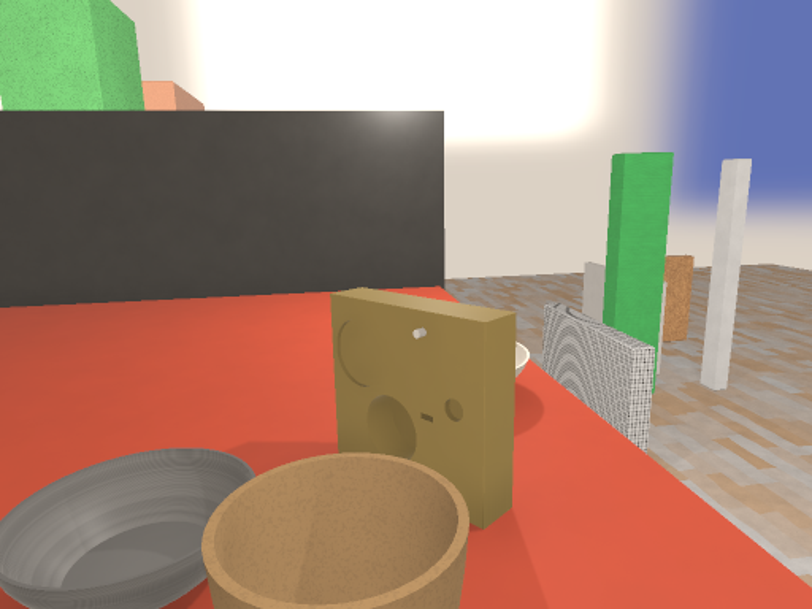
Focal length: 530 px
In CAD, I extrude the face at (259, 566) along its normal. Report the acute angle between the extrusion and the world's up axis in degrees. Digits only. 82
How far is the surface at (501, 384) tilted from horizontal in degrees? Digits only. 90
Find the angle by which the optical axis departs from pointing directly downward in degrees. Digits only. 78
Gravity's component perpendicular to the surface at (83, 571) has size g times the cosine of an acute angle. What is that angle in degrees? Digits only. 0
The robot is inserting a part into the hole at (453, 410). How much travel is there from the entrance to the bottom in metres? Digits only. 0.005
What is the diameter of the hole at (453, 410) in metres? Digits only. 0.016
